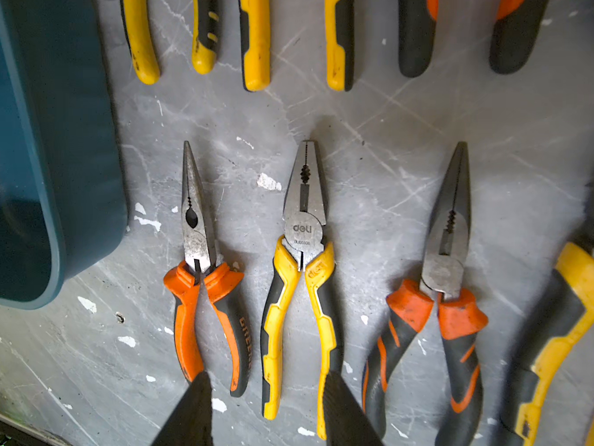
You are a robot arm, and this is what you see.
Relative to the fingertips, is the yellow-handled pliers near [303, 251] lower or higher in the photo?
higher
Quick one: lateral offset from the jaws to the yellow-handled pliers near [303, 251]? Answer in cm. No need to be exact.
right by 2 cm
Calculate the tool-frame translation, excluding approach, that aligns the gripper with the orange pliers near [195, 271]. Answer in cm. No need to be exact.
left by 4 cm; down by 3 cm
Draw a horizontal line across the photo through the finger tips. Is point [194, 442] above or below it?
below
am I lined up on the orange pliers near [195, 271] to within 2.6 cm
no
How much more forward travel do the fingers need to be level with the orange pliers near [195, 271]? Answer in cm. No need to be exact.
10 cm
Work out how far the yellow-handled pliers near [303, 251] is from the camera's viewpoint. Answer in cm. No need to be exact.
16 cm
